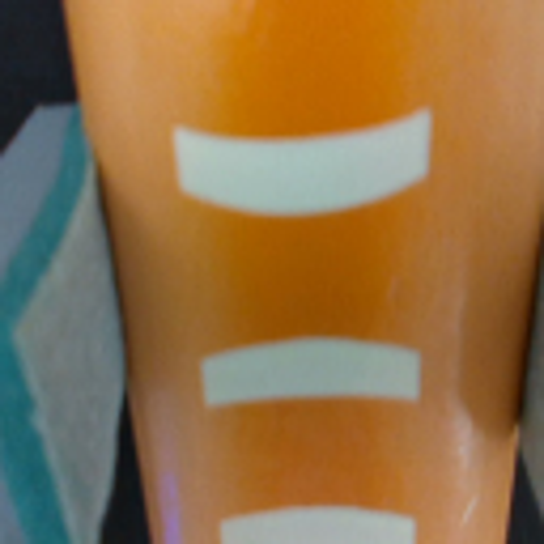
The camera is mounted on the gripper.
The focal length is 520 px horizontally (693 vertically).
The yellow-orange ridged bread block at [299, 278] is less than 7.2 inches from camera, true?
Yes
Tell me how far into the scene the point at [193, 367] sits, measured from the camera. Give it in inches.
Approximately 3.3 inches
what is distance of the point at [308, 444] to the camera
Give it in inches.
Approximately 3.3 inches
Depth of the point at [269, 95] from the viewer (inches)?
Approximately 2.6 inches
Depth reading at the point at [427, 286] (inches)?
Approximately 3.0 inches
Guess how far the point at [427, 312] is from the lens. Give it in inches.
Approximately 3.1 inches
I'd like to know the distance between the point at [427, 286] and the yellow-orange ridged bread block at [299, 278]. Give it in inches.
Approximately 0.8 inches
